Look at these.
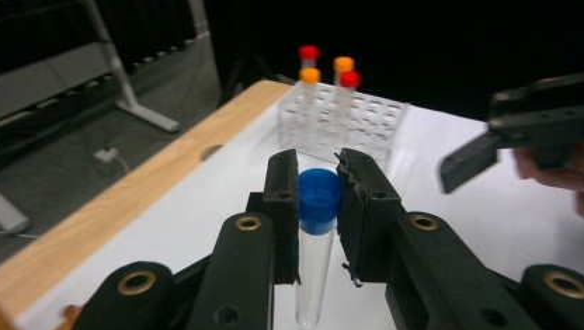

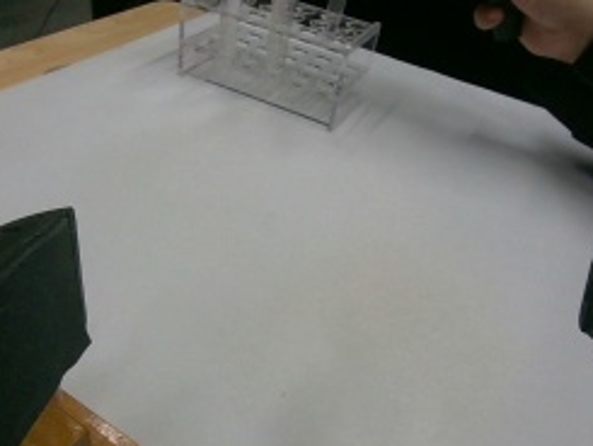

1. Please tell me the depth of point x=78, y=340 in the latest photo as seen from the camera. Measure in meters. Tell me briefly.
That's 0.086 metres.
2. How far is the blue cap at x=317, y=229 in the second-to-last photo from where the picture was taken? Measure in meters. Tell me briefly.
That's 0.096 metres.
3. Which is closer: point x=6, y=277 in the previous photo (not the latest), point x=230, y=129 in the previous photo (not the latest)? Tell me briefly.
Looks like point x=6, y=277 in the previous photo (not the latest).
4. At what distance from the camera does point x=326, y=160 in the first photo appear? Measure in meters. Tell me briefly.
0.424 metres or so.
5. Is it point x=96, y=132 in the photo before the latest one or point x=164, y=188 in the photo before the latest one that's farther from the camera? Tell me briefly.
I think point x=96, y=132 in the photo before the latest one.
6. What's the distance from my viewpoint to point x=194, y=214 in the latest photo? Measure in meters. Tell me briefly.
Estimated at 0.332 metres.
